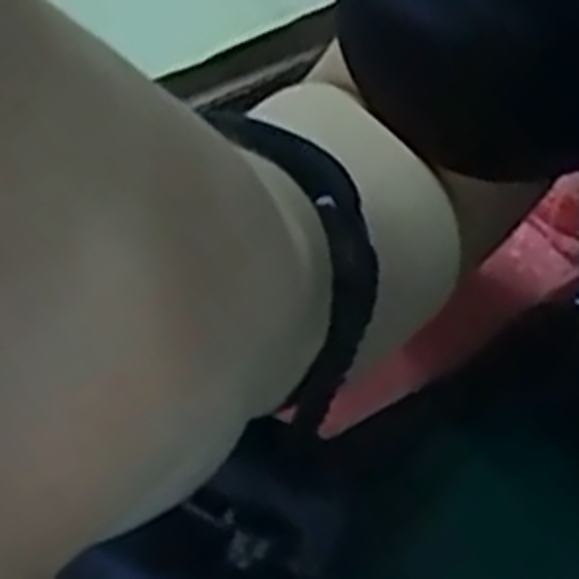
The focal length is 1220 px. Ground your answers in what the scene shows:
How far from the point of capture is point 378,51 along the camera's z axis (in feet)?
0.957

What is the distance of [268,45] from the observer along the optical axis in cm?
34.7

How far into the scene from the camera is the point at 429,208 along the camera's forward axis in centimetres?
29.5

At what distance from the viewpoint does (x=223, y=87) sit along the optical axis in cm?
34.3

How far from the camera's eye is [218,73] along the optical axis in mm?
339

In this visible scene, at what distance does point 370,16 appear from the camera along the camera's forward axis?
0.297 m
